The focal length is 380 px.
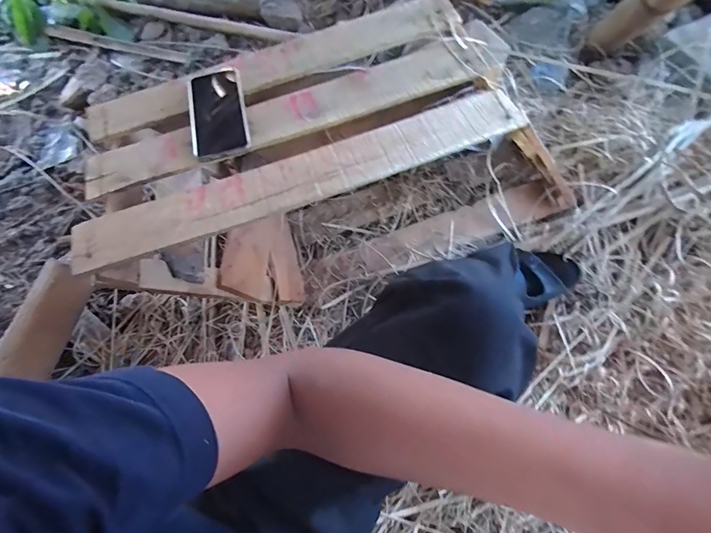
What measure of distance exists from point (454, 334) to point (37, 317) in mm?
711

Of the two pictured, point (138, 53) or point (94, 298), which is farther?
point (138, 53)

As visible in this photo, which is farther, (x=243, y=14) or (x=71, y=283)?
(x=243, y=14)

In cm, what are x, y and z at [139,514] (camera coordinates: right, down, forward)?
(-10.0, 11.4, 17.8)

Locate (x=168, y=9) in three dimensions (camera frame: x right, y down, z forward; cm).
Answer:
(-55.5, -76.5, 109.7)

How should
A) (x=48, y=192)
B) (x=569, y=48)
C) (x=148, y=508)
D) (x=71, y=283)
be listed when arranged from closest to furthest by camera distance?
1. (x=148, y=508)
2. (x=71, y=283)
3. (x=48, y=192)
4. (x=569, y=48)

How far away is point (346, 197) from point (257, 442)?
24.56 inches

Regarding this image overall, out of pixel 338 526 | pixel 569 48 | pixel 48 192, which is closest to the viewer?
pixel 338 526

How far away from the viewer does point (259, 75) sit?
22.62 inches

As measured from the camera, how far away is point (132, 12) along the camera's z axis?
3.589ft

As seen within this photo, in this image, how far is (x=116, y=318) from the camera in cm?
73.2

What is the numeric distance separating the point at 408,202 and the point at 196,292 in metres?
0.440

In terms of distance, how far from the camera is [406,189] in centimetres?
79.6

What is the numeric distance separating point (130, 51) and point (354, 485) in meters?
1.242

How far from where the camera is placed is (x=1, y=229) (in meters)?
0.819

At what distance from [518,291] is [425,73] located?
1.286 ft

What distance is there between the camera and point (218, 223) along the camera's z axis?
46.9cm

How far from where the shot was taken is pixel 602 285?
2.305 feet

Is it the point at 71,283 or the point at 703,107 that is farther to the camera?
the point at 703,107

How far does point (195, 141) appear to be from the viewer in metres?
0.530

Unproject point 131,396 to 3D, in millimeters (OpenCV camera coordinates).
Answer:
(-117, 67, 199)

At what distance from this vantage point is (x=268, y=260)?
685 millimetres

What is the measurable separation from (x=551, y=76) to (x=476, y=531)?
99.1 centimetres
